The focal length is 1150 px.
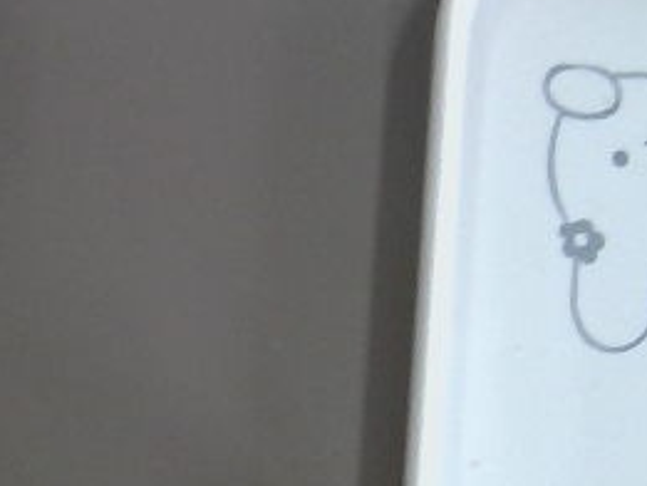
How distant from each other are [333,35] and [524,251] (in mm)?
64

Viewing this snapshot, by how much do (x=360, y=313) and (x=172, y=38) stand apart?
7.2 centimetres

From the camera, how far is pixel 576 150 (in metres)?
0.272

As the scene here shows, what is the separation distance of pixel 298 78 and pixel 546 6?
6.0 cm

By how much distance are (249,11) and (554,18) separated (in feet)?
0.229

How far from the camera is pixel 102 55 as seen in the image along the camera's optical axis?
24.7cm

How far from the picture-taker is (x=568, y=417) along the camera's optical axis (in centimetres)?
26.3

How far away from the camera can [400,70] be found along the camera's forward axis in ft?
0.870

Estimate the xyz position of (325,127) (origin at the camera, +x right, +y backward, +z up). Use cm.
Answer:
(0.0, -25.9, 2.5)

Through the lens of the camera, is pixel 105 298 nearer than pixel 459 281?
Yes

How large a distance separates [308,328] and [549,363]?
0.181 feet

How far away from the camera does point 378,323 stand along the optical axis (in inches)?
10.06

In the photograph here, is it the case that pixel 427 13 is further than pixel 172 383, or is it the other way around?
pixel 427 13

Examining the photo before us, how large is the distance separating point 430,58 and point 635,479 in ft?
0.345

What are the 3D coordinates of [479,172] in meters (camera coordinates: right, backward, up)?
(0.034, -0.265, 0.015)

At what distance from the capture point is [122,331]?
9.45 inches

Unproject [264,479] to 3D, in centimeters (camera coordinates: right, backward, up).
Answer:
(-1.2, -24.4, -5.1)

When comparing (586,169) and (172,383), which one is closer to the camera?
(172,383)

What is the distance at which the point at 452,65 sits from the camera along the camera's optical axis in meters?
0.261

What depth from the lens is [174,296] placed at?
9.61 inches

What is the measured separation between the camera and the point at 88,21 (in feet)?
0.813
